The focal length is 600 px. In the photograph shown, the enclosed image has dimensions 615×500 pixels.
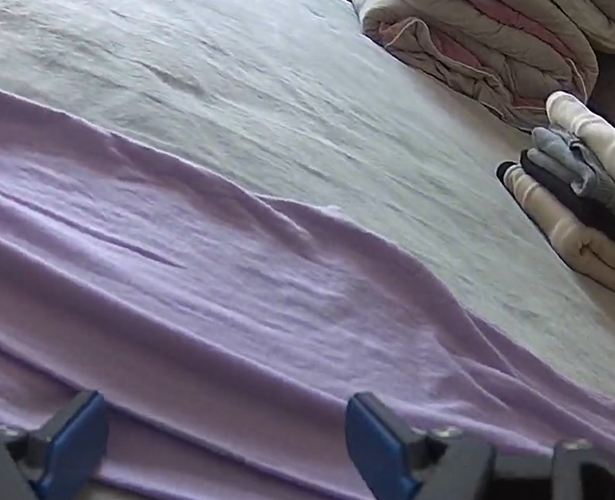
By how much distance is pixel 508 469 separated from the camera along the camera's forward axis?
0.10m

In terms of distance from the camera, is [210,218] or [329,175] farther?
[329,175]

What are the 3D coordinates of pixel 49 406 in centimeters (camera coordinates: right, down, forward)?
(-6.9, 4.2, 14.6)

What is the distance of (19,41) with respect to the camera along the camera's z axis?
0.32 m

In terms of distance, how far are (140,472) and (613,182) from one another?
0.56m

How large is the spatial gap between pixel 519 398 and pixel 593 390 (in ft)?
0.29

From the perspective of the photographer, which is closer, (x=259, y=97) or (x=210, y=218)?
(x=210, y=218)

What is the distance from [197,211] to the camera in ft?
0.85

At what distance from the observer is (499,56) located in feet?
3.69

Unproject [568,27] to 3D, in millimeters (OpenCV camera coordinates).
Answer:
(552, -454, 1094)

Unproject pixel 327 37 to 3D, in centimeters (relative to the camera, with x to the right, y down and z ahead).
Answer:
(3.5, -31.6, 85.8)

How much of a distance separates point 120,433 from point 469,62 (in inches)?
43.89

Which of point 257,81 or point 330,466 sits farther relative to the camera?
point 257,81

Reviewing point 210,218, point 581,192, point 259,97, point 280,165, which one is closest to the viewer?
point 210,218

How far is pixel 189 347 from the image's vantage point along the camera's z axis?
183 millimetres

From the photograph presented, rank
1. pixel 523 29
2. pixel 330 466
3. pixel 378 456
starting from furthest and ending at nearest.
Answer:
pixel 523 29
pixel 330 466
pixel 378 456

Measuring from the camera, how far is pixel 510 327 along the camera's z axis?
0.36 m

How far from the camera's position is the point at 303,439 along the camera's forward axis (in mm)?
188

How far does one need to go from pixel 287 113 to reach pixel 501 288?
21.1 cm

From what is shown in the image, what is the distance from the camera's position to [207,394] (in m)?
0.18

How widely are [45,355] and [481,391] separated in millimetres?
193

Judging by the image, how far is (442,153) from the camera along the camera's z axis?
0.63 m

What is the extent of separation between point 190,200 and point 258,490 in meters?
0.14
